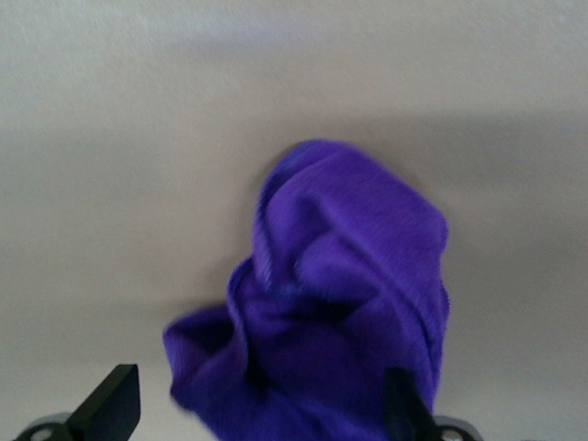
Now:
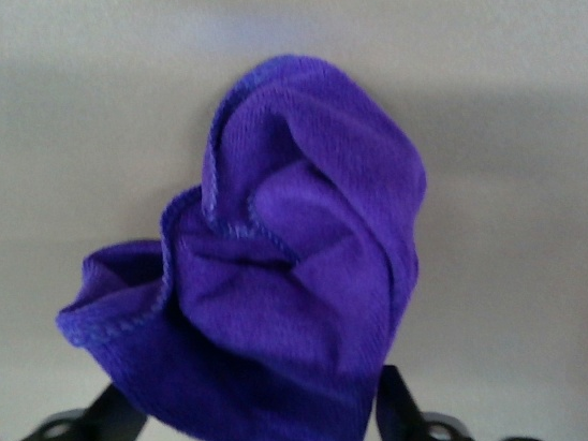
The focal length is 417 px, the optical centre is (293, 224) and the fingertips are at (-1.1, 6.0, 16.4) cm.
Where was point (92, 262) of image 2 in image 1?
[174, 334]
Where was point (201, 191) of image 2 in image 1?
[254, 261]
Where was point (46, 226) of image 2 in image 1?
[122, 293]
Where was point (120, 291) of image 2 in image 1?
[210, 360]
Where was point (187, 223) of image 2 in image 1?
[246, 290]
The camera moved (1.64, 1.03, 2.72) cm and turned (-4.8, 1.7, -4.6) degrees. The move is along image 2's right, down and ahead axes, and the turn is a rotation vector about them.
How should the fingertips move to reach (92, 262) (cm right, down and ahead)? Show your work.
Same point in image 1: (174, 334)
Lens distortion: small
Corrected for the turn = (174, 334) rotated by (4.8, -1.7, 4.6) degrees = (156, 288)
Parallax in x = 156 - 92 = 64 px
Pixels from centre = 156 - 293 = -137 px
Depth = (focal length * move right - pixels from centre * move ahead) / parallax = (417 * 1.64 - (-137) * 2.72) / 64 = (683.88 - (-372.64)) / 64 = 1056.52 / 64 = 16.5 cm
Right of the camera = (x - centre x) * depth / focal length = (92 - 293) * 16.5 / 417 = -8.0 cm
Down from the camera = (y - centre y) * depth / focal length = (262 - 224) * 16.5 / 417 = 1.5 cm
Offset = (right, down, depth) - fingertips = (-8.0, 1.5, 16.5) - (-1.1, 6.0, 16.4) = (-6.9, -4.5, 0.1) cm
Is that point where the fingertips would close? no
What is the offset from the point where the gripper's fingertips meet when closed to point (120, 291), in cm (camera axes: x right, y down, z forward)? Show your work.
Same point in image 1: (210, 360)
Lens distortion: small
Corrected for the turn = (210, 360) rotated by (4.8, -1.7, 4.6) degrees = (190, 316)
Parallax in x = 190 - 120 = 70 px
Pixels from centre = 190 - 293 = -103 px
Depth = (focal length * move right - pixels from centre * move ahead) / parallax = (417 * 1.64 - (-103) * 2.72) / 70 = (683.88 - (-280.16)) / 70 = 964.04 / 70 = 13.8 cm
Right of the camera = (x - centre x) * depth / focal length = (120 - 293) * 13.8 / 417 = -5.7 cm
Down from the camera = (y - centre y) * depth / focal length = (291 - 224) * 13.8 / 417 = 2.2 cm
Offset = (right, down, depth) - fingertips = (-5.7, 2.2, 13.8) - (-1.1, 6.0, 16.4) = (-4.6, -3.8, -2.6) cm
Is that point where the fingertips would close? no
